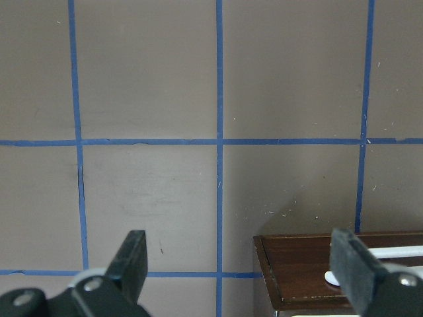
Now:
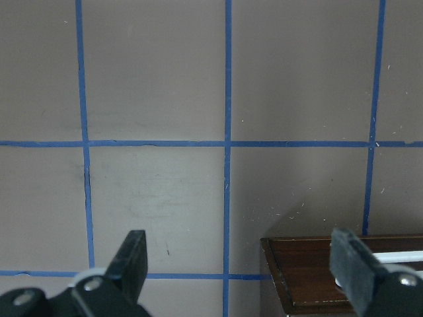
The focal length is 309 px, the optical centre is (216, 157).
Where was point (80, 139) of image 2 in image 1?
[74, 138]
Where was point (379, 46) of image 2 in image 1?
[369, 44]
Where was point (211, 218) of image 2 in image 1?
[204, 216]
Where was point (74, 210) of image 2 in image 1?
[67, 209]
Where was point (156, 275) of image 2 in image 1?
[150, 273]
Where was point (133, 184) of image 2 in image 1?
[126, 183]
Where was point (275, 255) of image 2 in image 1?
[266, 252]
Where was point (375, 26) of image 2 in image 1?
[365, 24]
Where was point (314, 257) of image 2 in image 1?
[306, 254]
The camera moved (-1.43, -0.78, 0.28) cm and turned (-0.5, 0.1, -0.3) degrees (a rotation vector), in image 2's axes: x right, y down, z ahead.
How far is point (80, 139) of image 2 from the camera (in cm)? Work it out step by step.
Match in image 1: (74, 138)
Lens distortion: small
With the camera's turn undone = (74, 138) rotated by (0.5, -0.1, 0.3) degrees = (73, 135)
Disparity in x = 73 - 80 = -7 px, too small to triangulate
Depth ≈ 52.2 cm
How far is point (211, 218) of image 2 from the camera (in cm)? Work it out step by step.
Match in image 1: (204, 216)
Lens distortion: small
With the camera's turn undone = (204, 216) rotated by (0.5, -0.1, 0.3) degrees = (203, 213)
Disparity in x = 203 - 211 = -8 px, too small to triangulate
Depth ≈ 53.6 cm
